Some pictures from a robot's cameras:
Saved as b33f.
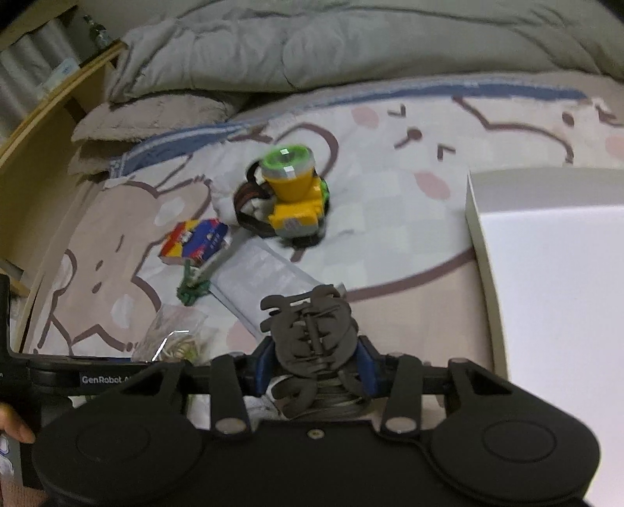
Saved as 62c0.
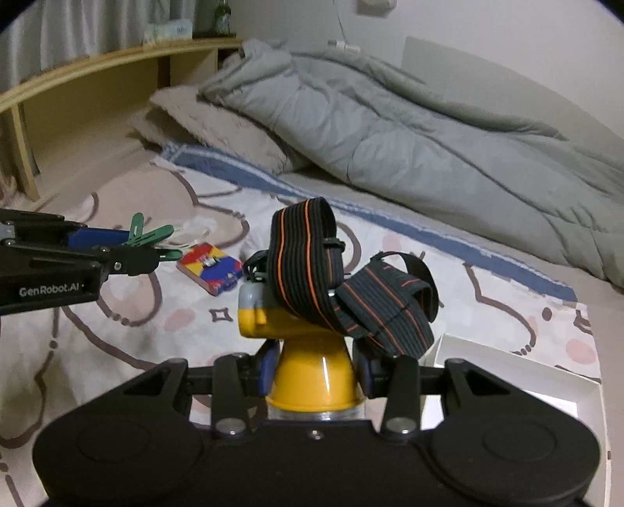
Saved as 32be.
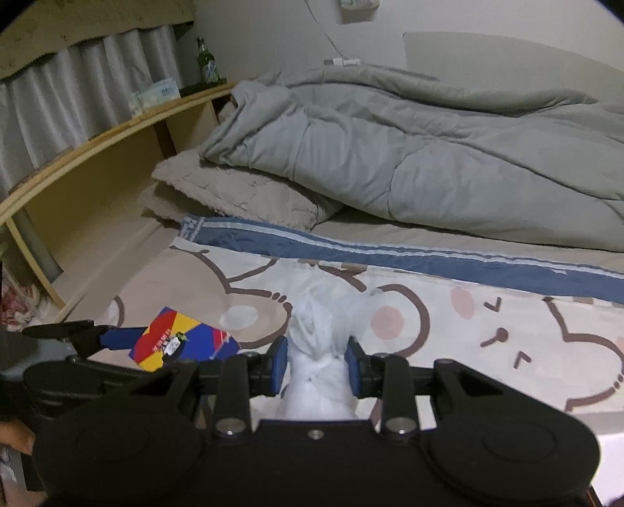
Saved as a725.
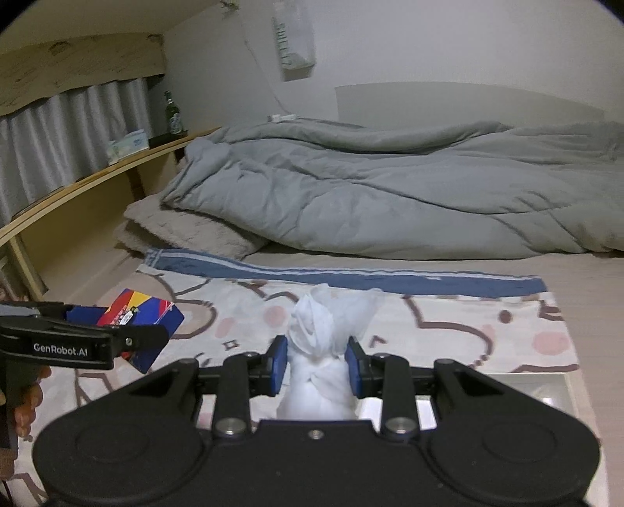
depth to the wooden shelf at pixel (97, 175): 668 millimeters
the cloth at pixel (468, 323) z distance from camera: 415 millimeters
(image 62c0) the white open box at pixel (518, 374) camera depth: 277 millimeters
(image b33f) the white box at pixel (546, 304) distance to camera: 177 millimeters
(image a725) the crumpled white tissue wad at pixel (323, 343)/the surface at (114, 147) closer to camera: The crumpled white tissue wad at pixel (323, 343)
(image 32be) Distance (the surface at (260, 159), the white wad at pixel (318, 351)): 492 millimeters
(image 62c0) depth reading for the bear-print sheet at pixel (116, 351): 273 millimeters
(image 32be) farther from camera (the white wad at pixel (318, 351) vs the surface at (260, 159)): The surface at (260, 159)
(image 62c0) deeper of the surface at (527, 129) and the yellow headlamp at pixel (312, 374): The surface at (527, 129)
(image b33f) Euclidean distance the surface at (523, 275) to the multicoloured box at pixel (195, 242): 341 millimeters
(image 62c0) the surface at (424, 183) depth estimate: 562 millimeters
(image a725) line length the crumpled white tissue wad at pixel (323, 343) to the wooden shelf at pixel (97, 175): 931 millimeters
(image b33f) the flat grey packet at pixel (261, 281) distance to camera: 256 millimeters
